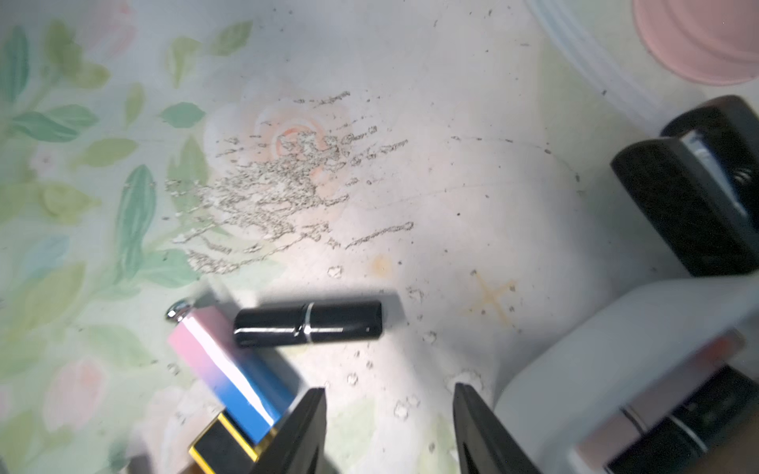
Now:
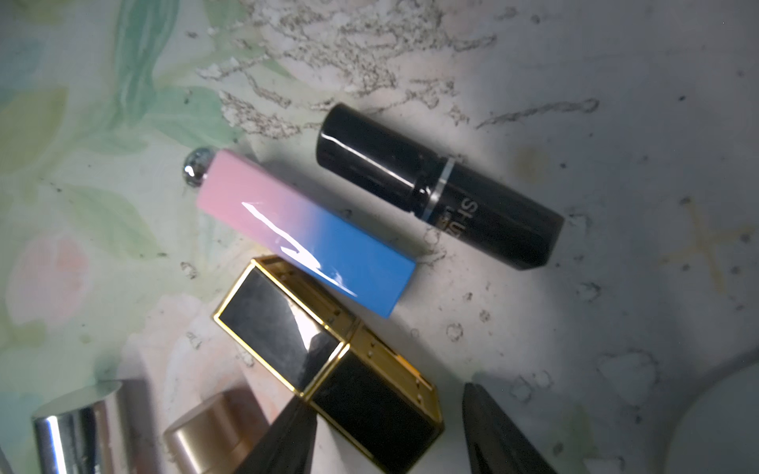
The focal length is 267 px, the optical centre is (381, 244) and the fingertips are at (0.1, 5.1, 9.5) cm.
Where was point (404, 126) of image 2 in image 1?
[302, 254]
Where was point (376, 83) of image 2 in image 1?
[282, 231]
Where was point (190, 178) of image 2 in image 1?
[170, 317]
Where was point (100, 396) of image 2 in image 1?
[115, 472]
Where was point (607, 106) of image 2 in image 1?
[418, 225]
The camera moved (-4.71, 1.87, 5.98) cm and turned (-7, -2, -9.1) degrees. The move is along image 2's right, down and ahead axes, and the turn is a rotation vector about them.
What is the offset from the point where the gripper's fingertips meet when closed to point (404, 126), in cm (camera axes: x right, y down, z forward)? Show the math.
Same point in image 1: (302, 254)
Lens distortion: small
Without the rotation = (302, 254) rotated by (7, 2, 9.1) degrees = (314, 210)
Parallax in x = 314 - 404 = -90 px
Pixels from centre = 314 - 381 = -67 px
Depth = (focal length * move right - pixels from centre * move ahead) / parallax = (267 * (-4.71) - (-67) * 5.98) / (-90) = (-1257.57 - (-400.66)) / (-90) = -856.91 / (-90) = 9.5 cm
Right of the camera ≈ 0.8 cm
Down from the camera ≈ -3.9 cm
From the fingertips = (right, down, depth) - fingertips = (0.8, -3.9, 9.5) - (0.1, 5.1, 9.5) = (0.7, -9.0, 0.0) cm
Between the fingers? no
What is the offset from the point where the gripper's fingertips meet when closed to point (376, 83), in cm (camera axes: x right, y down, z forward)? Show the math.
Same point in image 1: (282, 231)
Lens distortion: small, but non-square pixels can throw off triangulation
Depth by eye ≈ 9.5 cm
Right of the camera ≈ -0.2 cm
Down from the camera ≈ -5.3 cm
From the fingertips = (right, down, depth) - fingertips = (-0.2, -5.3, 9.5) - (0.1, 5.1, 9.5) = (-0.3, -10.4, 0.0) cm
Between the fingers? no
